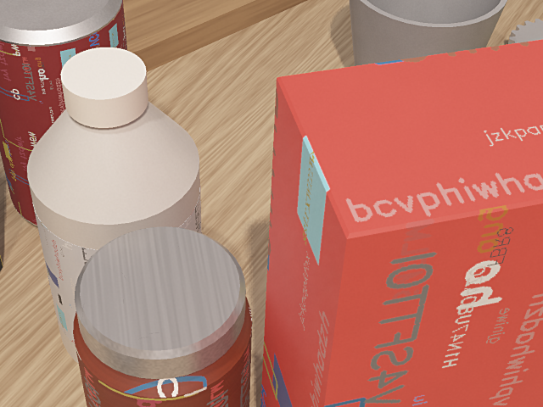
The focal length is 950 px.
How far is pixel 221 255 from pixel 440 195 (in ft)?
0.419

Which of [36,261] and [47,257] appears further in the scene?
[36,261]

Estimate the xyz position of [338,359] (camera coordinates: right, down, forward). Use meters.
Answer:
(0.017, 0.040, 0.242)

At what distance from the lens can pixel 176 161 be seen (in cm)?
35.7

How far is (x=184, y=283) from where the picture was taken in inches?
12.64

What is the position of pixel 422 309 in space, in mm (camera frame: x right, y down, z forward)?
(38, 26, 236)

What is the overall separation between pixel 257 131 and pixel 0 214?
0.483ft

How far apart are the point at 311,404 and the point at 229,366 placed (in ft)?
0.185

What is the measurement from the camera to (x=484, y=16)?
0.483 metres

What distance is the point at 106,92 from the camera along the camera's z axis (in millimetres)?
330

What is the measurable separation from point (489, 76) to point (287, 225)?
68 mm

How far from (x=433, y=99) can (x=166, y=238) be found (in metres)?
0.128

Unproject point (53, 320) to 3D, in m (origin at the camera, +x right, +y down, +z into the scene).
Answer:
(-0.101, 0.054, 0.438)

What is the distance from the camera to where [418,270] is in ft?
0.735

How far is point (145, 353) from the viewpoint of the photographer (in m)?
0.302

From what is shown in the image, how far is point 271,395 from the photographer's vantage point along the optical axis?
334 millimetres

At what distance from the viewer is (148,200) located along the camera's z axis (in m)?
0.348

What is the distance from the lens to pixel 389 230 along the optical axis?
210 mm

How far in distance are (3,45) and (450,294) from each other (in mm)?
239
